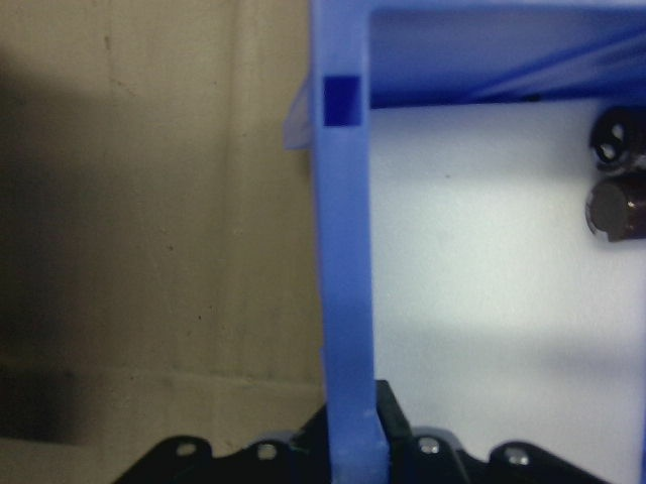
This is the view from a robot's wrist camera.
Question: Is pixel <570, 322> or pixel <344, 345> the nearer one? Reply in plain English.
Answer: The nearer one is pixel <344, 345>.

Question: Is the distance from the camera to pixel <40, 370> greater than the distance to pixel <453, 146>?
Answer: Yes.

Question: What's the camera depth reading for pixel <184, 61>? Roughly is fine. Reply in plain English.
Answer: Looks like 245 mm.

